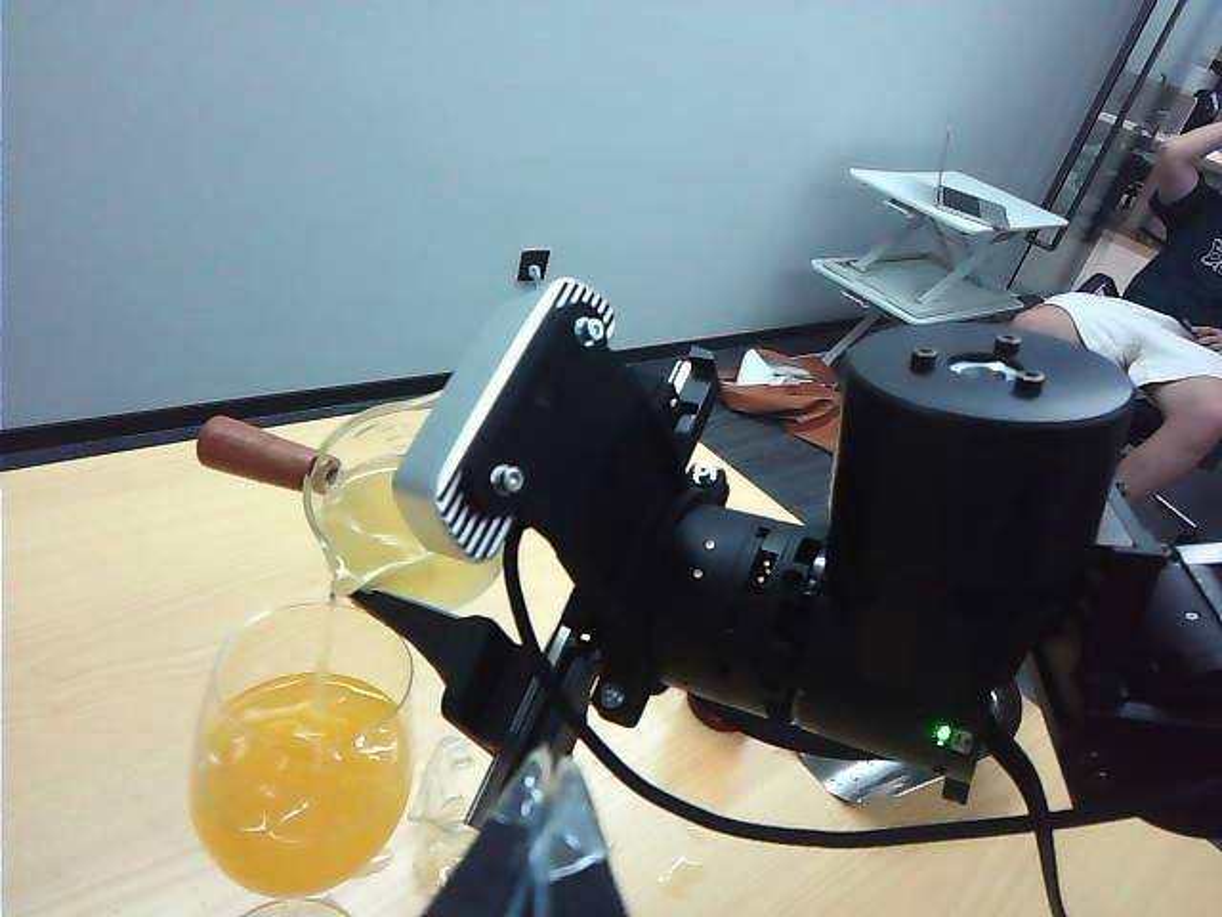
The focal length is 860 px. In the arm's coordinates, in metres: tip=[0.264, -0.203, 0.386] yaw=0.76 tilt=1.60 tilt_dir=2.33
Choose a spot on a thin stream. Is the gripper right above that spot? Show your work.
Thin stream: pixel (327, 642)
Spot straight below the gripper: below the image
Gap right in the image ≈ -0.076 m
Gap up in the image ≈ 0.183 m
Image right, in the arm's axes = (cos(yaw), sin(yaw)) = (cos(0.76), sin(0.76)) = (0.725, 0.689)
Image up, in the arm's axes = (-sin(yaw), cos(yaw)) = (-0.689, 0.725)
Move = gap right × image right + gap up × image up = -0.076 × (0.725, 0.689) + 0.183 × (-0.689, 0.725) = (-0.181, 0.080) m
Target = tip + move = (0.264, -0.203) + (-0.181, 0.080) = (0.083, -0.123) m
Distance to move = √((-0.181)² + 0.080²) = 0.198 m
Lined up (within 0.02 m)? 0.198 ≥ 0.02, so no
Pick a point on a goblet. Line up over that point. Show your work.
Goblet: pixel (302, 767)
Spot straight below the gripper: below the image
Gap right in the image ≈ -0.070 m
Gap up in the image ≈ 0.140 m
Image right, in the arm's axes = (cos(yaw), sin(yaw)) = (cos(0.76), sin(0.76)) = (0.725, 0.689)
Image up, in the arm's axes = (-sin(yaw), cos(yaw)) = (-0.689, 0.725)
Move = gap right × image right + gap up × image up = -0.070 × (0.725, 0.689) + 0.140 × (-0.689, 0.725) = (-0.147, 0.053) m
Target = tip + move = (0.264, -0.203) + (-0.147, 0.053) = (0.117, -0.150) m
Distance to move = √((-0.147)² + 0.053²) = 0.156 m
Already lined up (within 0.02 m)? 0.156 ≥ 0.02, so no
